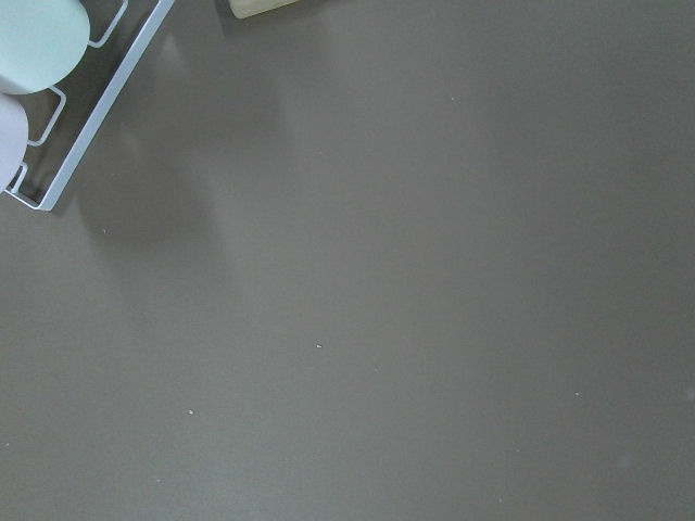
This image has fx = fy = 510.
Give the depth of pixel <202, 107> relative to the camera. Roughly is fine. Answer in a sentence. From the lens, pixel <202, 107> is about 38 cm away.
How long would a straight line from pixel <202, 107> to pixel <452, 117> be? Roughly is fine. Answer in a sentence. Going straight from pixel <202, 107> to pixel <452, 117> covers 19 cm.
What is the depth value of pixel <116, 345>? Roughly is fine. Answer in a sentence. Pixel <116, 345> lies at roughly 39 cm from the camera.
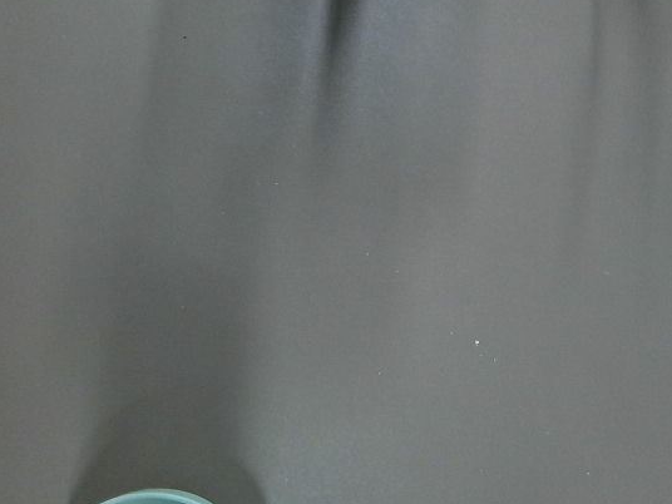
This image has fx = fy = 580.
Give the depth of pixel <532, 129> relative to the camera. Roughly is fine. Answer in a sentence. From the lens, pixel <532, 129> is about 43 cm away.
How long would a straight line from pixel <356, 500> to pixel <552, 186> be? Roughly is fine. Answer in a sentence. Going straight from pixel <356, 500> to pixel <552, 186> covers 27 cm.
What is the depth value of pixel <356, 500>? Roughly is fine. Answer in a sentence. Pixel <356, 500> lies at roughly 40 cm from the camera.
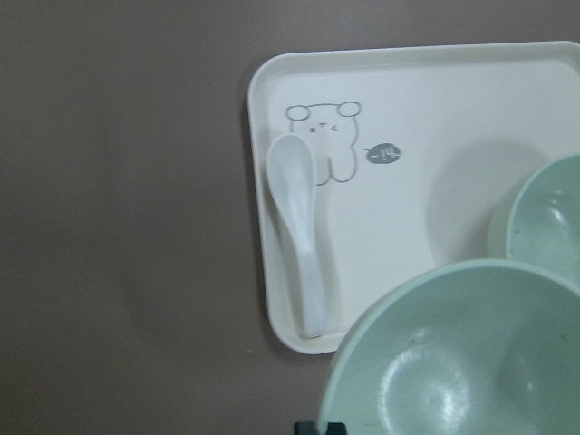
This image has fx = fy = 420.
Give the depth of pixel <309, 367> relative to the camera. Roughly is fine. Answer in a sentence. From the lens, pixel <309, 367> is about 31 cm away.
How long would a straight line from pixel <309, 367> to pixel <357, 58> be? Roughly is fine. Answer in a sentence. Going straight from pixel <309, 367> to pixel <357, 58> covers 24 cm.
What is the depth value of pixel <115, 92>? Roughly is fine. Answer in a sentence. Pixel <115, 92> lies at roughly 30 cm from the camera.
